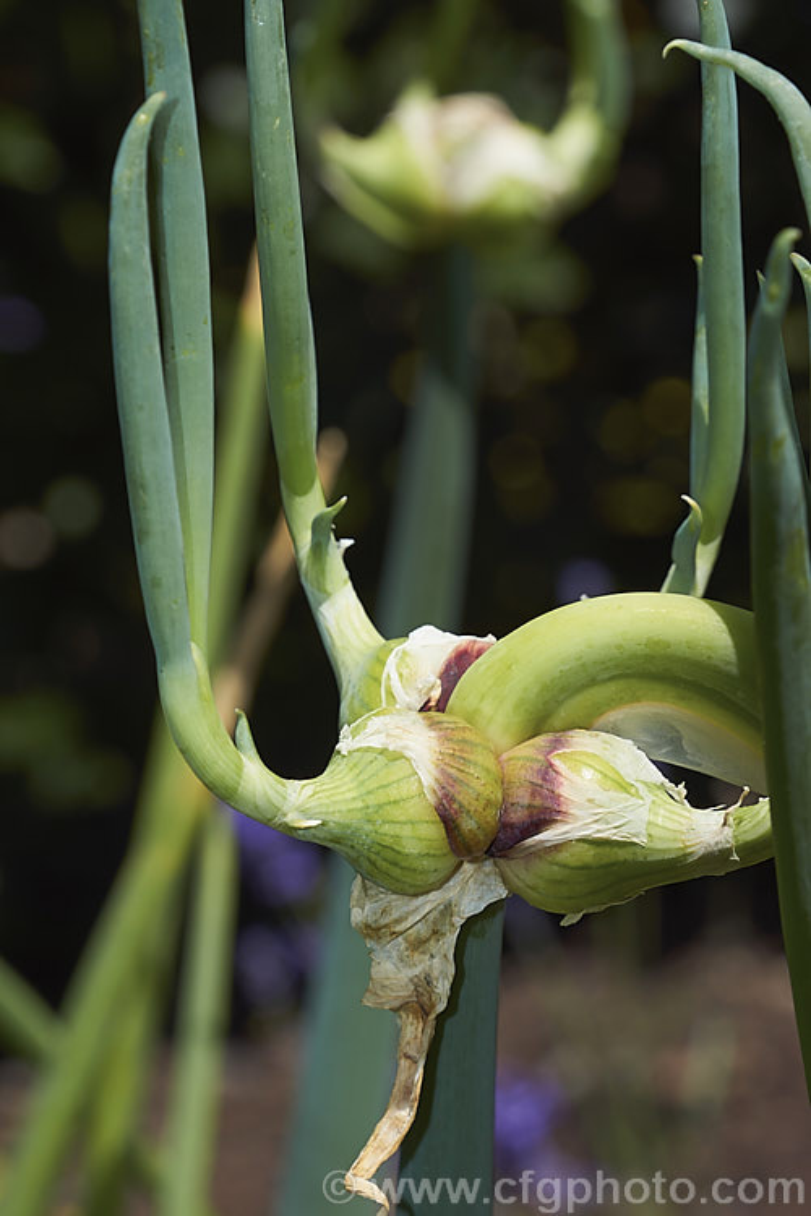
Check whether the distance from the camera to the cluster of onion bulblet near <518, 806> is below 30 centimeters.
yes

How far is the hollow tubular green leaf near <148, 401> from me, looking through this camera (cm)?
22.6

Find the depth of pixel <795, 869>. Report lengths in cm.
21.4

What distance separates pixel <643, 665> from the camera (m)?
0.224

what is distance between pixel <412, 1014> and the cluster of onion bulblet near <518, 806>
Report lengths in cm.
2.9

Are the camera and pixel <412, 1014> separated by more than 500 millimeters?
no

